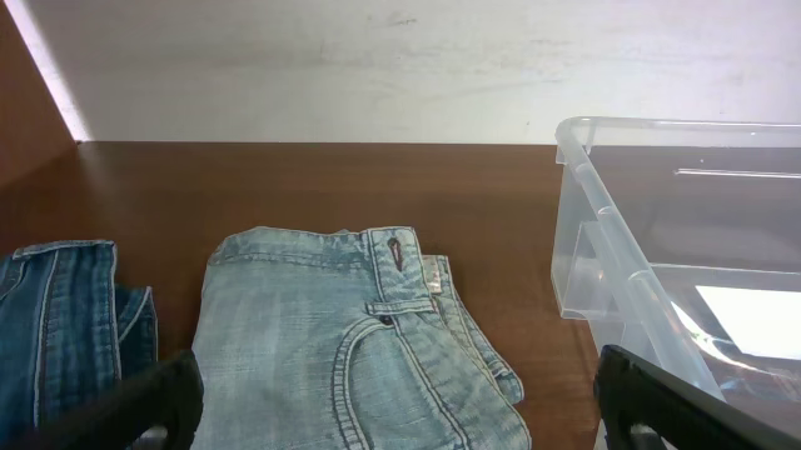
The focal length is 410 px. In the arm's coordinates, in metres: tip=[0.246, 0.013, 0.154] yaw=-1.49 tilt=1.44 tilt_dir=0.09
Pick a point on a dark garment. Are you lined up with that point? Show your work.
Dark garment: at (79, 343)
Going straight down, the gripper lands: below the picture
Error right in the picture ≈ -0.201 m
Error up in the picture ≈ 0.106 m
Picture right, in the arm's axes = (cos(yaw), sin(yaw)) = (cos(-1.49), sin(-1.49)) = (0.081, -0.997)
Picture up, in the arm's axes = (-sin(yaw), cos(yaw)) = (0.997, 0.081)
Move = error right × picture right + error up × picture up = -0.201 × (0.081, -0.997) + 0.106 × (0.997, 0.081) = (0.089, 0.209) m
Target = tip + move = (0.246, 0.013) + (0.089, 0.209) = (0.335, 0.222) m
Length of the move = √(0.089² + 0.209²) = 0.227 m
Lined up (within 0.02 m)? 0.227 ≥ 0.02, so no
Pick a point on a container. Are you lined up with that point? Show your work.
Container: at (677, 263)
Going straight down, the gripper lands: below the picture
Error right in the picture ≈ 0.248 m
Error up in the picture ≈ 0.226 m
Picture right, in the arm's axes = (cos(yaw), sin(yaw)) = (cos(-1.49), sin(-1.49)) = (0.081, -0.997)
Picture up, in the arm's axes = (-sin(yaw), cos(yaw)) = (0.997, 0.081)
Move = error right × picture right + error up × picture up = 0.248 × (0.081, -0.997) + 0.226 × (0.997, 0.081) = (0.245, -0.229) m
Target = tip + move = (0.246, 0.013) + (0.245, -0.229) = (0.491, -0.216) m
Length of the move = √(0.245² + (-0.229)²) = 0.335 m
Lined up (within 0.02 m)? 0.335 ≥ 0.02, so no
